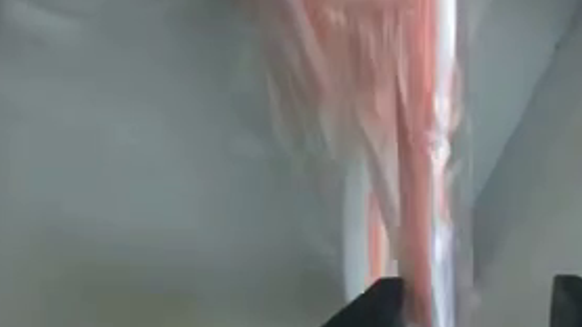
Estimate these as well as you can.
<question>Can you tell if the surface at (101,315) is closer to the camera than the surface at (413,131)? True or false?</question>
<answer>false</answer>
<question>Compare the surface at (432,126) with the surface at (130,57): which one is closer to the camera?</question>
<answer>the surface at (432,126)</answer>
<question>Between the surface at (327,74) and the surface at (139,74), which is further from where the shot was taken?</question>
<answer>the surface at (139,74)</answer>
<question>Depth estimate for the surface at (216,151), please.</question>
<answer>16.7 centimeters</answer>
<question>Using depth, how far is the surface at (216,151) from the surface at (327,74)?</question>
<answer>4.8 centimeters</answer>
